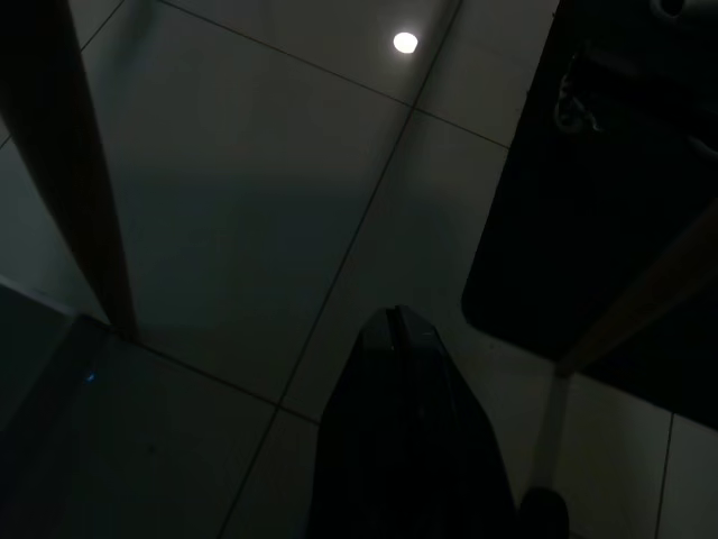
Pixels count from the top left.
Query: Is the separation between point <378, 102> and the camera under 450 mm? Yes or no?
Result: No.
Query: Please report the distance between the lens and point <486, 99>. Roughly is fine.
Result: 860 mm.
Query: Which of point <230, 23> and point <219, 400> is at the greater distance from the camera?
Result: Point <230, 23>.
